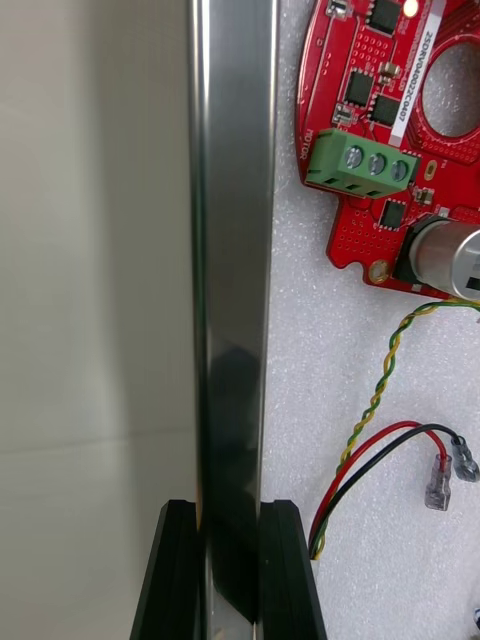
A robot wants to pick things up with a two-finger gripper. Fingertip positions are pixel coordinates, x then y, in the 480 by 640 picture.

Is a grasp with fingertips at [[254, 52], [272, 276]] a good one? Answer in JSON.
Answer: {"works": false, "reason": "misses"}

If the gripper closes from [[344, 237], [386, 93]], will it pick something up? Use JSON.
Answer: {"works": true}

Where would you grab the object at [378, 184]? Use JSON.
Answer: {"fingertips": [[355, 260], [359, 46]]}

